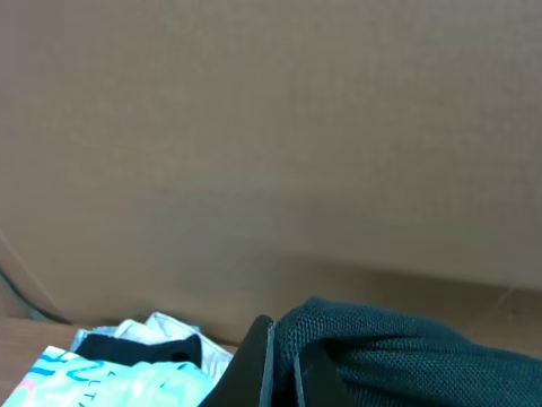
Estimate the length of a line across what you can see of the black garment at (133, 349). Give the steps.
True size ~ 17.0 cm
Edges: (77, 349), (201, 351)
Size in the image = sqrt((201 - 77)**2 + (351 - 349)**2) = 124 px
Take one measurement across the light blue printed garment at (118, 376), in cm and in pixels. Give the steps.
True size ~ 22.2 cm
Edges: (25, 376), (207, 376)
Size in the image = 207 - 25 = 182 px
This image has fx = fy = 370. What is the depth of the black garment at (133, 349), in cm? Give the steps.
Depth = focal length * true size / size in the image = 370 * 17.0 / 124 = 50.7 cm
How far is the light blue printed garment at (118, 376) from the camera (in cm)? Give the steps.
Depth = focal length * true size / size in the image = 370 * 22.2 / 182 = 45.1 cm
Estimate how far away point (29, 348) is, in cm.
62.6
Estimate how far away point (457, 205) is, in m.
0.369
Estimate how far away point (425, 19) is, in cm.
25.4
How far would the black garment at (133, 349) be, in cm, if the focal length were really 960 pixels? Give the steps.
Depth = focal length * true size / size in the image = 960 * 17.0 / 124 = 131.6 cm
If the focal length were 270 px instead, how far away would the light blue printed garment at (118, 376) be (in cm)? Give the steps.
Depth = focal length * true size / size in the image = 270 * 22.2 / 182 = 32.9 cm
